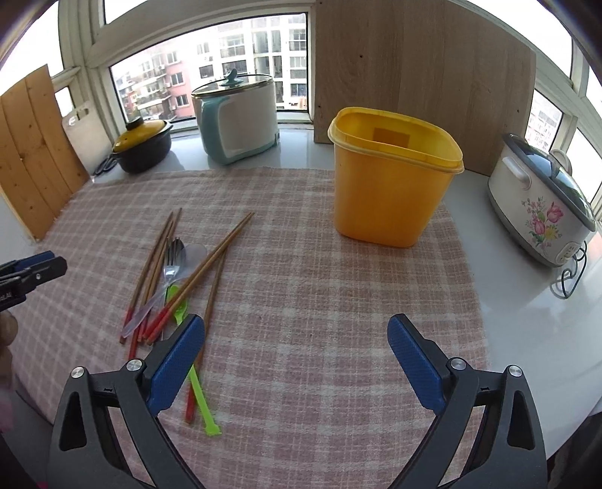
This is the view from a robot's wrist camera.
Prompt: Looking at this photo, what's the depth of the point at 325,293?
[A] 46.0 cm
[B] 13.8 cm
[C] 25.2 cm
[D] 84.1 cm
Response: C

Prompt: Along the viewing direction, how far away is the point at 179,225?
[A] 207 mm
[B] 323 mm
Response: B

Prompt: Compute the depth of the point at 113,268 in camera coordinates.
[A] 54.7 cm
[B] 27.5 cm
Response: B

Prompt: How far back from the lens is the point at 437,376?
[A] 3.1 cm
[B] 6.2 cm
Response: B

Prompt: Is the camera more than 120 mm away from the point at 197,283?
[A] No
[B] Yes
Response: B

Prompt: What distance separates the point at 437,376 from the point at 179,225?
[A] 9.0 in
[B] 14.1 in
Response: B

